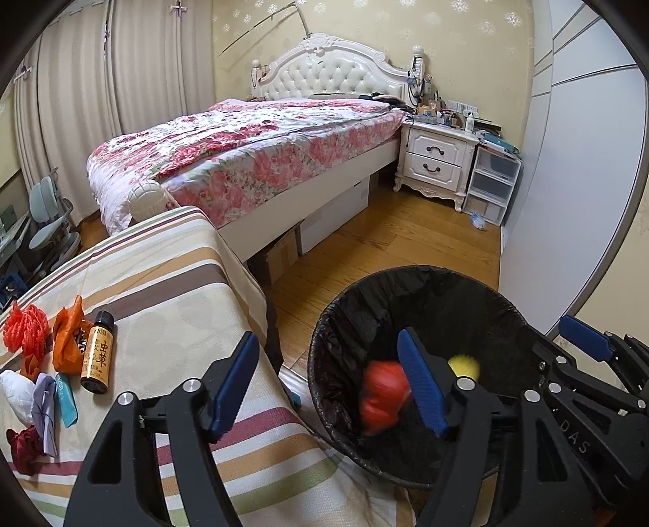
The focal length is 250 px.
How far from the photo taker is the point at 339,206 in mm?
1296

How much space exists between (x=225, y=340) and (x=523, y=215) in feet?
4.472

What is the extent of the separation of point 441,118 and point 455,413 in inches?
78.61

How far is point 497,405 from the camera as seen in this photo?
6.1 centimetres

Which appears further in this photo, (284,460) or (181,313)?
(181,313)

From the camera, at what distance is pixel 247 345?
10.3cm

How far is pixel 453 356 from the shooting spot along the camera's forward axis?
312 millimetres

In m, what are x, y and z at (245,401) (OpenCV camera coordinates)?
(-0.050, 0.078, 0.131)

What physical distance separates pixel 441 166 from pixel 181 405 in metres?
1.794

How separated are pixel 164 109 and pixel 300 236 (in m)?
2.506

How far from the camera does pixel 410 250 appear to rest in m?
1.265

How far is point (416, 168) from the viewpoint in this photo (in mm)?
1571

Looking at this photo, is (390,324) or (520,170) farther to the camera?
(520,170)

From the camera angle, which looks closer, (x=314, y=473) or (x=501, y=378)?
(x=314, y=473)

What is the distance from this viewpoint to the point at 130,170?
52.7 cm

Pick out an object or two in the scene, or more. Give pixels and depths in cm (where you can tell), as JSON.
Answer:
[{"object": "orange wrapper", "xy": [67, 339]}, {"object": "white wad", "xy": [16, 391]}, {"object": "black-lined bin", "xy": [345, 316], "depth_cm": 27.7}, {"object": "dark red scrap", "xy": [22, 446]}, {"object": "brown bottle", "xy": [97, 357]}]

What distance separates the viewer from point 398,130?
146.8 centimetres

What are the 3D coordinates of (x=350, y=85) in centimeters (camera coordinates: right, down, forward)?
(19.6, -163.6, 172.6)
